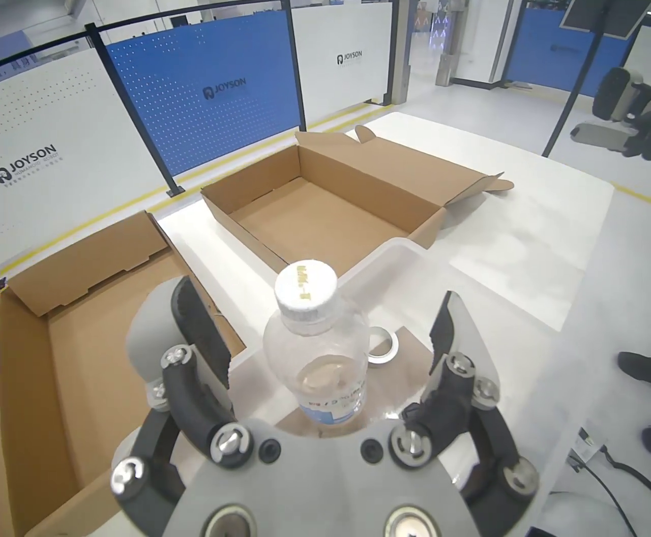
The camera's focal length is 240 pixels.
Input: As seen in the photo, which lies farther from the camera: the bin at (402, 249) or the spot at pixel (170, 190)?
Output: the spot at pixel (170, 190)
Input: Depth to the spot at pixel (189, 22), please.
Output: 161.4 cm
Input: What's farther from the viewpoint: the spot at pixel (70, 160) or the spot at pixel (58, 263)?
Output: the spot at pixel (70, 160)
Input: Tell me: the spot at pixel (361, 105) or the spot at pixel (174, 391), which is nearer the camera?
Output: the spot at pixel (174, 391)
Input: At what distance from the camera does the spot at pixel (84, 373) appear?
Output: 27.7 cm
